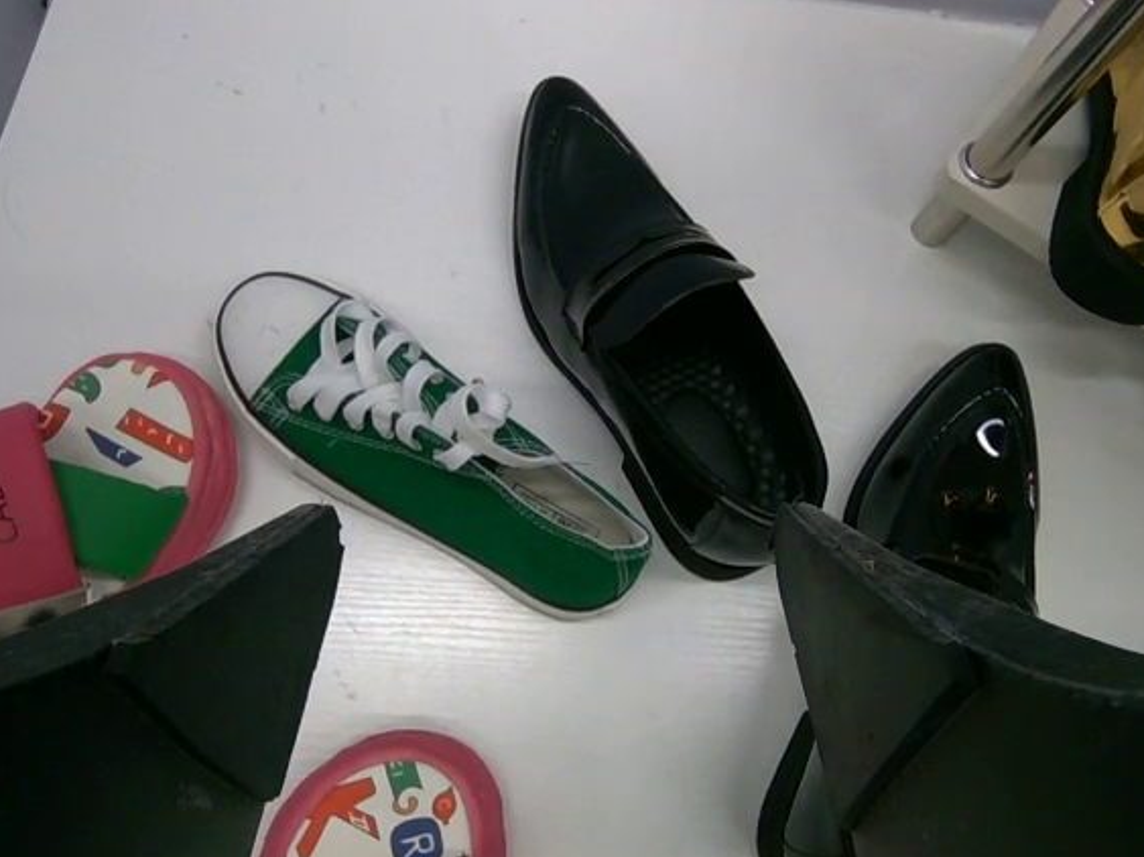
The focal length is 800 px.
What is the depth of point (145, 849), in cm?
8.5
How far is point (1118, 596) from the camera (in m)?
0.43
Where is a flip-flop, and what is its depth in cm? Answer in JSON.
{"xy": [399, 825], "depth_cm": 34.4}
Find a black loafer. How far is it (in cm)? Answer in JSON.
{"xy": [637, 307], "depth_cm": 37.6}
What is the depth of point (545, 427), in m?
0.44
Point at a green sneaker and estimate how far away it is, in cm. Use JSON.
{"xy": [415, 445], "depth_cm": 36.9}
